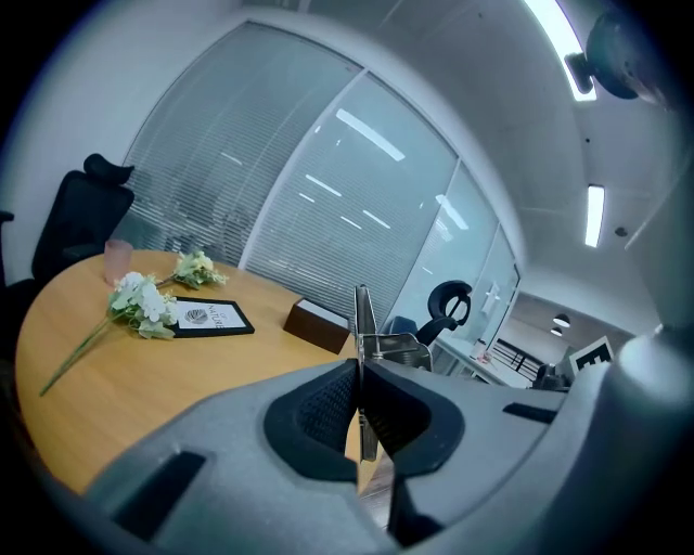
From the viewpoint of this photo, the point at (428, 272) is 1.310 m away.
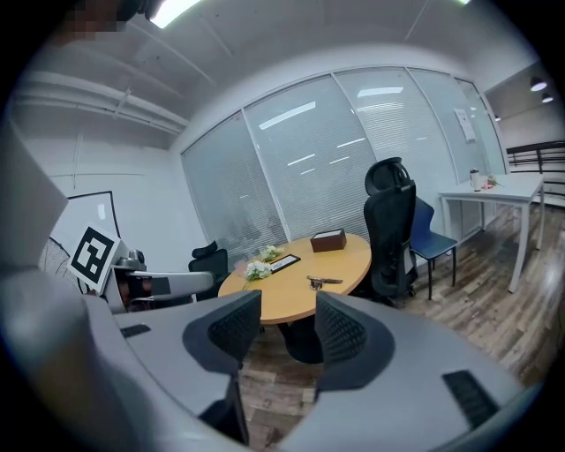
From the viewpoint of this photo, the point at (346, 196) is 1.179 m away.
